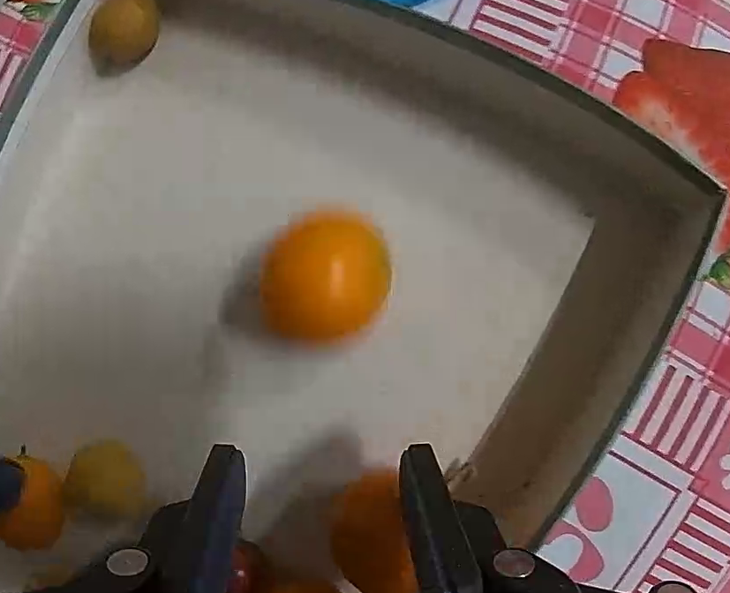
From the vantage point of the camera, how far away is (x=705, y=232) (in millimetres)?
109

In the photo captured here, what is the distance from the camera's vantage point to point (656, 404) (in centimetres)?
13.8

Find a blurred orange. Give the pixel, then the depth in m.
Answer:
(324, 276), 0.128 m

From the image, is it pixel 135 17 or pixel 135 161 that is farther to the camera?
pixel 135 161

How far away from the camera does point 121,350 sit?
0.173m

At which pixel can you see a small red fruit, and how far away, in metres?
(248, 573), 0.143 metres

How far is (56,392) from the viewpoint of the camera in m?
0.180

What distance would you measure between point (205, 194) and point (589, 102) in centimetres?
11.7

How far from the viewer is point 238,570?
0.142m

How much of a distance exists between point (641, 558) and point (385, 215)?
5.08 inches

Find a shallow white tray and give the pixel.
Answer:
(651,246)

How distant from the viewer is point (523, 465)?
0.143 m

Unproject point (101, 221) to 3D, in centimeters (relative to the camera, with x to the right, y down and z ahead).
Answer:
(-9.3, -2.8, 17.7)

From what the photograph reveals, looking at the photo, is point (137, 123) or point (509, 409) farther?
point (137, 123)

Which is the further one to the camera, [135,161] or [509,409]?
[135,161]

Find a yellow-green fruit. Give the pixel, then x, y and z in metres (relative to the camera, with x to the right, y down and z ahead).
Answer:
(124, 25), at (-0.079, -0.093, 0.155)

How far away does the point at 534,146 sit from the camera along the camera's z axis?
14.4 centimetres

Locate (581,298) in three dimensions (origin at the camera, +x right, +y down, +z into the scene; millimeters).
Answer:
(60, 0, 142)

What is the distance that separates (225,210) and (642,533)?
16.2cm

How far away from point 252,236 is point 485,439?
91 millimetres

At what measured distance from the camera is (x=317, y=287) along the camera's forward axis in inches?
5.04
